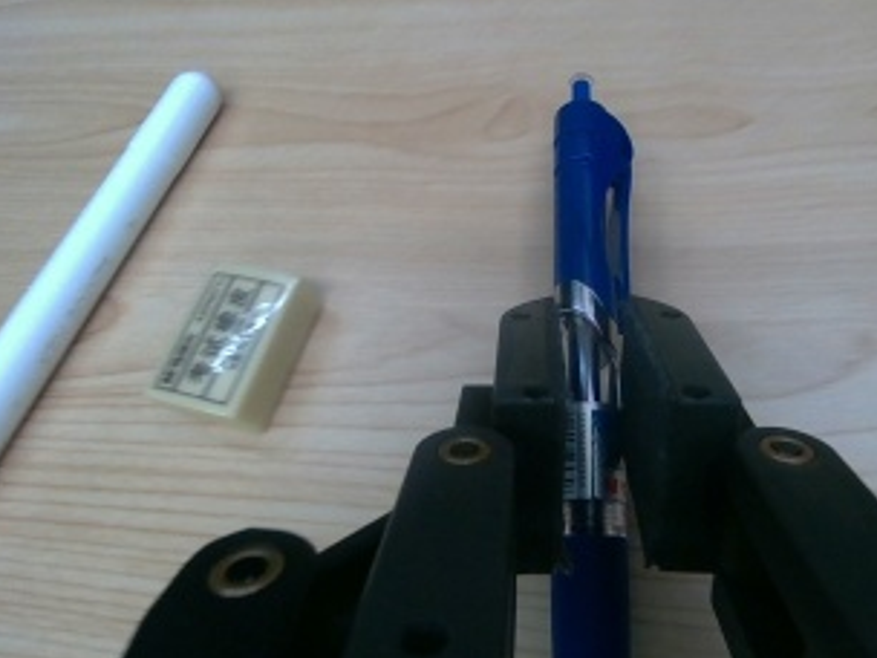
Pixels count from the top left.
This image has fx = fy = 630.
distance camera the small pale eraser
Answer in millimetres.
Answer:
Maybe 126 millimeters.
Compare the white stick with the blue pen: which one is closer to the camera?
Answer:
The blue pen sits closer.
how wide would u say the small pale eraser is
Answer in millimetres.
Answer:
Close to 23 millimeters.
